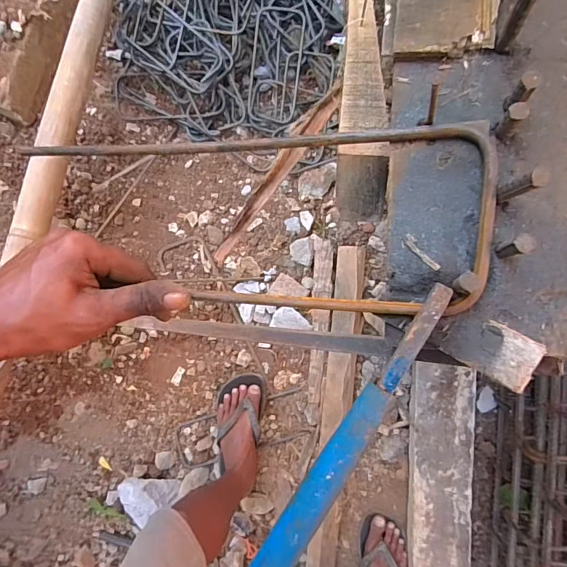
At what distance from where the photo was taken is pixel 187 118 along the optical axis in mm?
1058

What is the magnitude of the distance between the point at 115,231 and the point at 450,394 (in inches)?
35.61

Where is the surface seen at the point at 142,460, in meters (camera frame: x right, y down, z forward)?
(-0.348, 0.436, 0.998)

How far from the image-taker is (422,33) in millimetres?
254

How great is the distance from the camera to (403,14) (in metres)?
0.26

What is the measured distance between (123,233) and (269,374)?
0.52m

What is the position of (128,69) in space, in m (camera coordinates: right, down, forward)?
(-0.412, -0.568, 1.075)

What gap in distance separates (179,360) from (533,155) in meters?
0.94

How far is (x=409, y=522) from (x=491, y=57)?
100.3 centimetres

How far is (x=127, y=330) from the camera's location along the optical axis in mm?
1013

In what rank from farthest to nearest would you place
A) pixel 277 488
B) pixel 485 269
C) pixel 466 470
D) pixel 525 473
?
pixel 277 488, pixel 466 470, pixel 525 473, pixel 485 269

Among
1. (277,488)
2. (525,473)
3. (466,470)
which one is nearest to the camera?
(525,473)

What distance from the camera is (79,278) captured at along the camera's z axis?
0.28m

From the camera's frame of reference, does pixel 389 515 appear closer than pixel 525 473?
No

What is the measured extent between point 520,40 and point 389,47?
3.07 inches

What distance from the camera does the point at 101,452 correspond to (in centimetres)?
98.3

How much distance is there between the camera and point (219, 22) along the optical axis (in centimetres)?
103.9

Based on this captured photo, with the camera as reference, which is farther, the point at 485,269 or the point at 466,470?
the point at 466,470

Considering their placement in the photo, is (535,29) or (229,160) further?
(229,160)

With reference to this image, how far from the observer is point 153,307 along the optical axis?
0.29 m

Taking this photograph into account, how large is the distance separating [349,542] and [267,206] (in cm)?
86.0

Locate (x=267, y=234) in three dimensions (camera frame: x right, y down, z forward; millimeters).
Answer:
(-40, -126, 1042)

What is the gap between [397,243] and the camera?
0.26 m
